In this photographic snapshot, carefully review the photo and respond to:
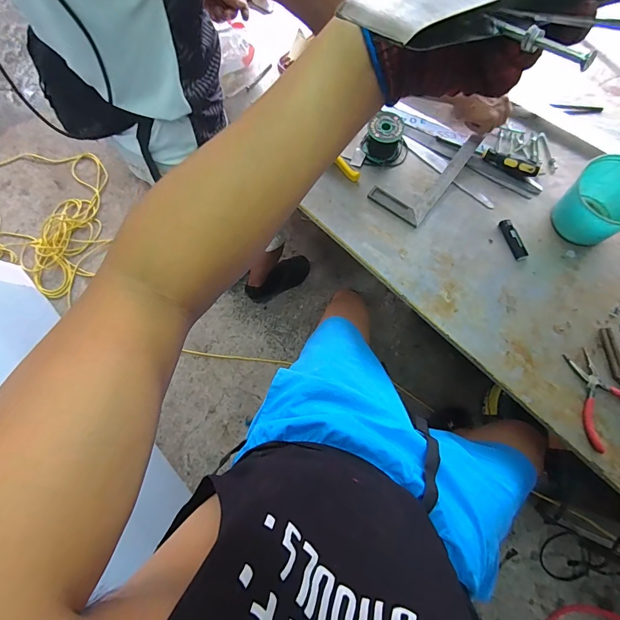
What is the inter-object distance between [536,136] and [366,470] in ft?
2.376

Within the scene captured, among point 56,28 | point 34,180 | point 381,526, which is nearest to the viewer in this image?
point 381,526

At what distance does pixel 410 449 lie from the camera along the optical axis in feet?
1.742

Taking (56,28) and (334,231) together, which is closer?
(56,28)

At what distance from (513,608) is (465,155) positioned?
4.420 feet

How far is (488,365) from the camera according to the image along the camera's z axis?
0.630 m

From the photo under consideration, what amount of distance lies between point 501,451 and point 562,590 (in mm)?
1010

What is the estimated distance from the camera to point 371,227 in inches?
27.71

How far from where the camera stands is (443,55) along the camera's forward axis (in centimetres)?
22.8

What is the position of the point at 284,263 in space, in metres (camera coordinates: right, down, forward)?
(-0.096, -0.186, 1.480)

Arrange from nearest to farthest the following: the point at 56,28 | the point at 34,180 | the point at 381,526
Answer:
1. the point at 381,526
2. the point at 56,28
3. the point at 34,180

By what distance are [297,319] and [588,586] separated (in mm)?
1280

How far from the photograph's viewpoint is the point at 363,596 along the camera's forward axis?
303 mm

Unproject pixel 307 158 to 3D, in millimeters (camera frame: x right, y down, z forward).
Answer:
(-1, -106, 259)

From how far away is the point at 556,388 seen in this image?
608 mm

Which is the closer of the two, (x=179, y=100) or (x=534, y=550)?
(x=179, y=100)

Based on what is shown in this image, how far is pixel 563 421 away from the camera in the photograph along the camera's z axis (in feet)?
1.950

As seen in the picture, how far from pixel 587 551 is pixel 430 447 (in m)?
1.076

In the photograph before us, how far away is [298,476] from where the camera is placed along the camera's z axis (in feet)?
1.281

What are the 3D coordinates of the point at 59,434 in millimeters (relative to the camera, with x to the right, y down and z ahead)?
(-113, 56, 180)

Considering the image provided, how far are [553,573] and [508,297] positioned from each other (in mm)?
1048

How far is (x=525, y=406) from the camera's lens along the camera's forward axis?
0.613 meters

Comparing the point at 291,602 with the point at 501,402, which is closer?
the point at 291,602
